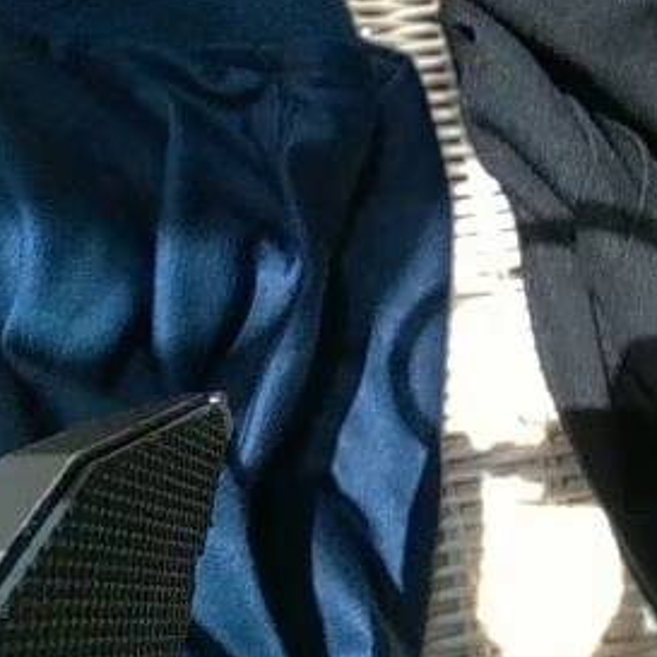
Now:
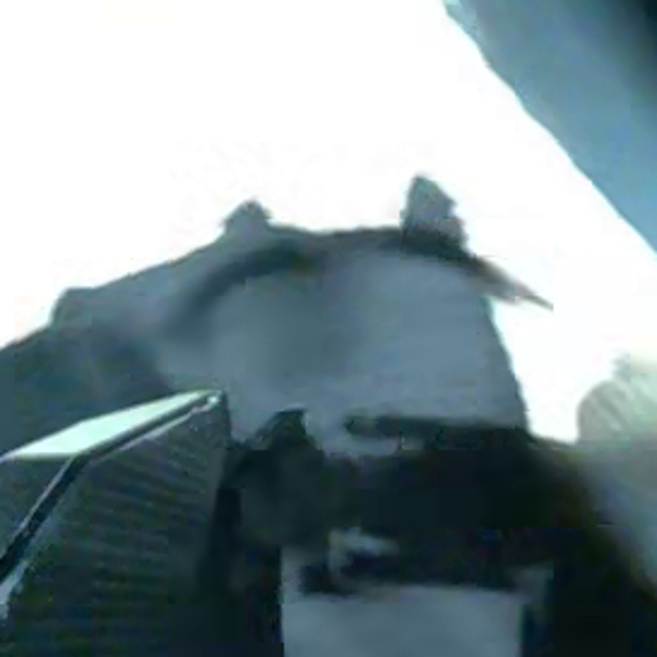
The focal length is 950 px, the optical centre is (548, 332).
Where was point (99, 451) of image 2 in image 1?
on the gripper
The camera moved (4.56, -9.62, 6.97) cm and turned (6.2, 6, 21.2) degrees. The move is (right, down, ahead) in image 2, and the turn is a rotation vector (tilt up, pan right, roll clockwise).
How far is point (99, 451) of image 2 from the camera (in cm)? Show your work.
In image 1: it moves with the camera, so can't triangulate
Depth ~ 8.7 cm
